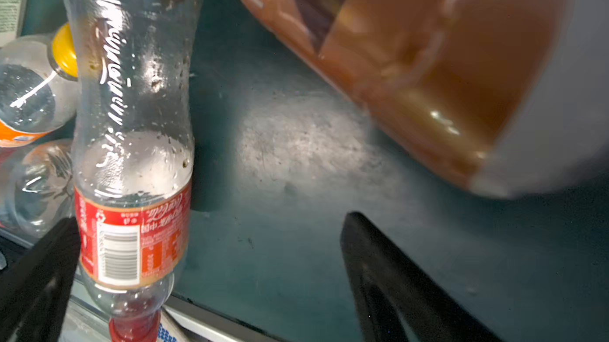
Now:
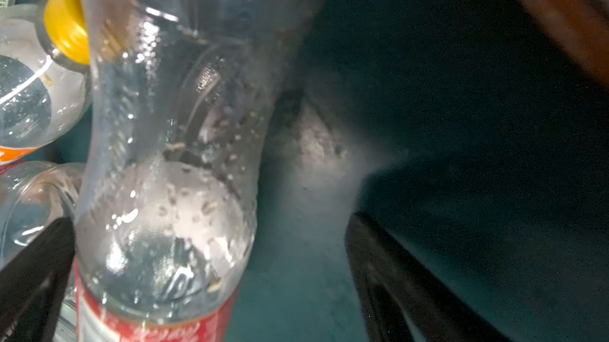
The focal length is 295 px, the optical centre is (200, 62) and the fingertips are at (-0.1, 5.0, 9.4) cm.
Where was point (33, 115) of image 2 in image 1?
[43, 109]
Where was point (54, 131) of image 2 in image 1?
[56, 121]
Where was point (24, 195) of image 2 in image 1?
[30, 161]
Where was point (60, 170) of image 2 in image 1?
[56, 143]
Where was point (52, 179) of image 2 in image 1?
[50, 150]
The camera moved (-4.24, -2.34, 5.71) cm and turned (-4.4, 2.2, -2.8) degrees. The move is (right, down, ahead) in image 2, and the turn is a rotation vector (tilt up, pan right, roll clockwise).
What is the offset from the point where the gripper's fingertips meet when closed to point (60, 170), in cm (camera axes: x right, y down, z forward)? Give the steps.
In image 1: (56, 143)
Lens distortion: small
With the camera's turn undone = (56, 143) rotated by (4.4, -2.2, 2.8) degrees = (41, 113)
Shift in y = 113 - 170 = -57 px
Pixels from centre = 113 - 62 = 51 px
Depth = (focal length * move down - pixels from centre * move ahead) / shift = (295 * (-2.34) - 51 * 5.71) / (-57) = (-690.3 - 291.21) / (-57) = -981.51 / (-57) = 17.2 cm
Right of the camera: about -8.2 cm
Down from the camera: about 5.9 cm
Offset = (right, down, depth) - fingertips = (-8.2, 5.9, 17.2) - (-0.1, 5.0, 9.4) = (-8.1, 0.9, 7.8) cm
Between the fingers? no
